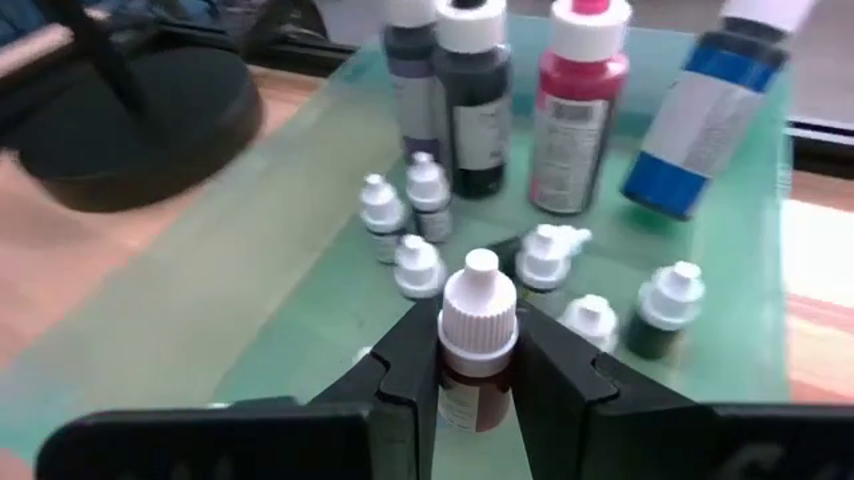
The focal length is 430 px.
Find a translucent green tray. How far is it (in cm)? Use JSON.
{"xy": [238, 315], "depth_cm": 20.7}
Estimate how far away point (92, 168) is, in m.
0.25
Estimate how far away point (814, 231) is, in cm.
20.2
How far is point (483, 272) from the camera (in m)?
0.08
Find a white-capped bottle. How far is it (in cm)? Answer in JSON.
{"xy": [383, 208], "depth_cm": 18.4}
